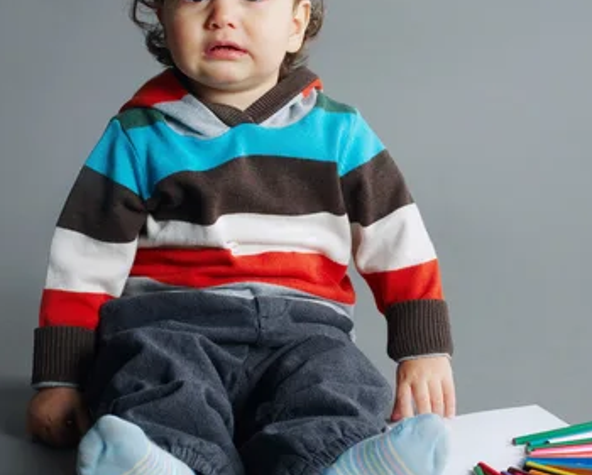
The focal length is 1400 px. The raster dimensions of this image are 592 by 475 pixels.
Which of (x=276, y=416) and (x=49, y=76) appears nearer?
(x=276, y=416)

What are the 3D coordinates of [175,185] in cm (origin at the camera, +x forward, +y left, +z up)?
(174, 15, 7)

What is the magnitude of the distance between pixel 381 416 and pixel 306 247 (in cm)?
27

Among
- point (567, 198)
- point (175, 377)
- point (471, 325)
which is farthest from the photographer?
point (567, 198)

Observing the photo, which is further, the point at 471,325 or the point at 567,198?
the point at 567,198

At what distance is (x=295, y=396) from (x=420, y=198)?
1.09 metres

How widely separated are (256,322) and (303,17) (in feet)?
1.39

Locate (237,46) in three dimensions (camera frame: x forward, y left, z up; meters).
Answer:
(1.73, 0.07, 0.24)

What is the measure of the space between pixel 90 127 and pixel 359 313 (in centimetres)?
72

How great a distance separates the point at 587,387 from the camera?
1.90 metres

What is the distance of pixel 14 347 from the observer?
2124mm

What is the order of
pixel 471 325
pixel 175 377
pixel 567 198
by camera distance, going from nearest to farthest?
pixel 175 377 < pixel 471 325 < pixel 567 198

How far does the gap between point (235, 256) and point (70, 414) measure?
280 mm

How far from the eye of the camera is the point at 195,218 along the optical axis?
175 cm

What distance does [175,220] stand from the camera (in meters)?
1.76

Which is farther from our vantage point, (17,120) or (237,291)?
(17,120)

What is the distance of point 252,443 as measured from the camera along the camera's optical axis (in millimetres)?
1518

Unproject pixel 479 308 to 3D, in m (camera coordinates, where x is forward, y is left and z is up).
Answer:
(2.22, -0.29, -0.11)

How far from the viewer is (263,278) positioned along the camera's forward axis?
69.3 inches

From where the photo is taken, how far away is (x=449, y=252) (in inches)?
95.9

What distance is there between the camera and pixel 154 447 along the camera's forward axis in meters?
1.37

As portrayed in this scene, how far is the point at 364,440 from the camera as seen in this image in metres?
1.44

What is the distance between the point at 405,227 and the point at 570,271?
0.62 metres
